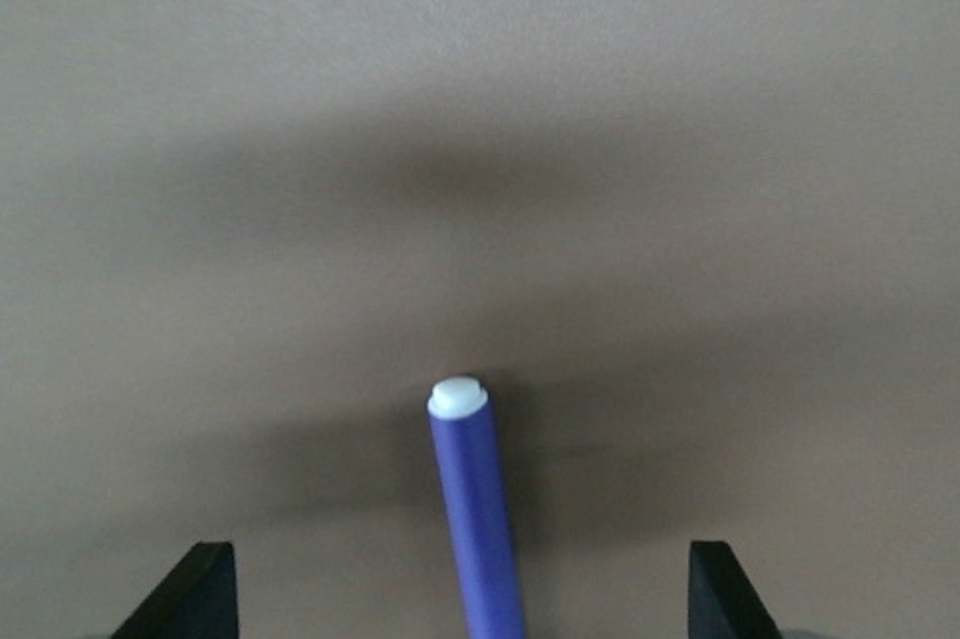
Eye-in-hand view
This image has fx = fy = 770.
Prompt: In this image, how far are the gripper's fingertips from the purple pen? No need to be exact. Tell me briefly.
Response: The purple pen is 39 millimeters away.

